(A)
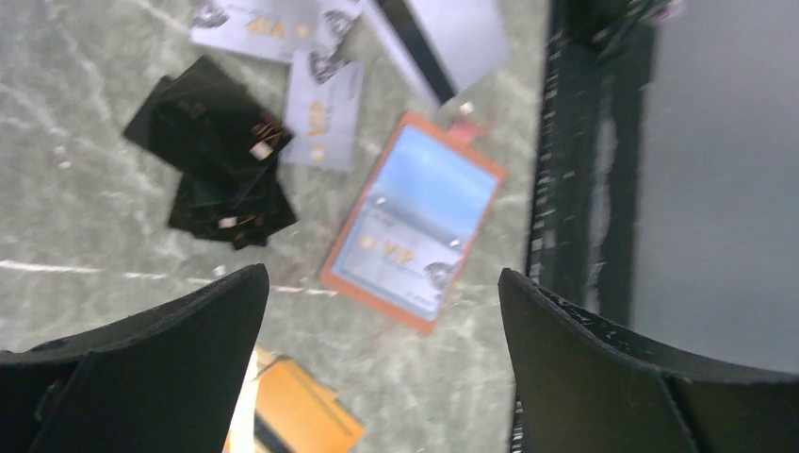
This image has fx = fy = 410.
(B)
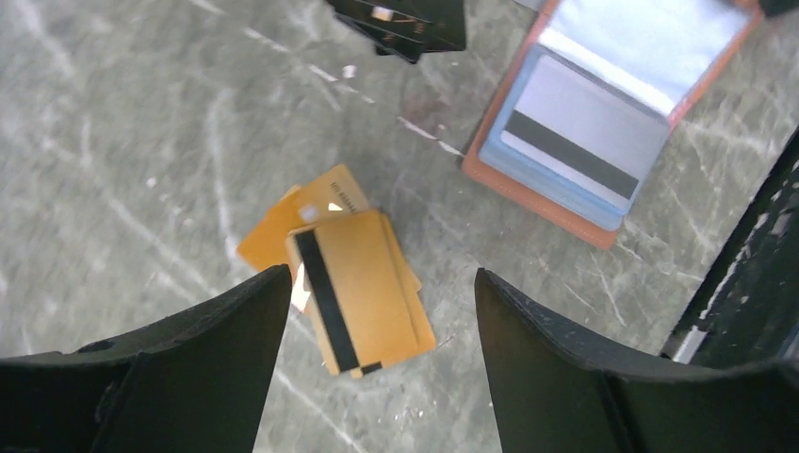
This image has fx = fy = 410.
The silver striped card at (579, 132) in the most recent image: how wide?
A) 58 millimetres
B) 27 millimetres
A
